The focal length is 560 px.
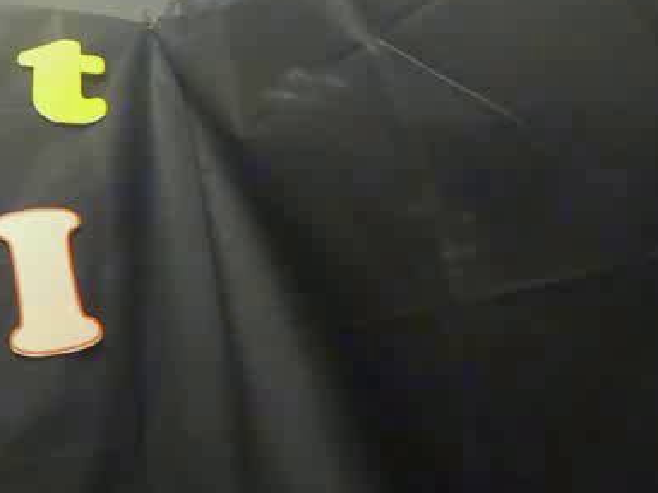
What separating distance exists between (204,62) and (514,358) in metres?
0.965

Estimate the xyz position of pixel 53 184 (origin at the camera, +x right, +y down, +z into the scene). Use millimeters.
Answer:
(-518, -155, 993)

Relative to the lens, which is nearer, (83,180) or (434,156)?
(434,156)

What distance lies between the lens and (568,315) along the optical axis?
0.654 metres

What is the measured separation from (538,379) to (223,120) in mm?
839

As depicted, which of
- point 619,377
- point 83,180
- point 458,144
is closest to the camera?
point 619,377

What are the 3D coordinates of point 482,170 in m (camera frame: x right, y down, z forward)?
(0.214, -0.123, 0.751)

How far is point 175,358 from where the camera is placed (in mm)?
970

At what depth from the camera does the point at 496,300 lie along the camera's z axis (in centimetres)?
72.6

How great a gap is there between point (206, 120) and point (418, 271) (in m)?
0.654

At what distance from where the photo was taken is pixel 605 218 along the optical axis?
24.69 inches

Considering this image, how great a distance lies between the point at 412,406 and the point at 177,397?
0.427 m

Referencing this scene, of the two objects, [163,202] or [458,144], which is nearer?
[458,144]

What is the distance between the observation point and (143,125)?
118.5cm

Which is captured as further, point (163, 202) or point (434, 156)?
point (163, 202)

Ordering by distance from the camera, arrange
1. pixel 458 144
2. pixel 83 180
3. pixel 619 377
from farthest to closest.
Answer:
pixel 83 180, pixel 458 144, pixel 619 377

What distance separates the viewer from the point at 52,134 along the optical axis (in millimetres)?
1042

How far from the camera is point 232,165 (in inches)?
44.40

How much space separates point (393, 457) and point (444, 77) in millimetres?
648

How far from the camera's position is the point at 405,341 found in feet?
2.693

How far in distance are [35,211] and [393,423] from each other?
2.478ft

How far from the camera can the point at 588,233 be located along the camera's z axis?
0.642 m

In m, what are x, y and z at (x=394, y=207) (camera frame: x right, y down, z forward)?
(0.102, -0.068, 0.852)
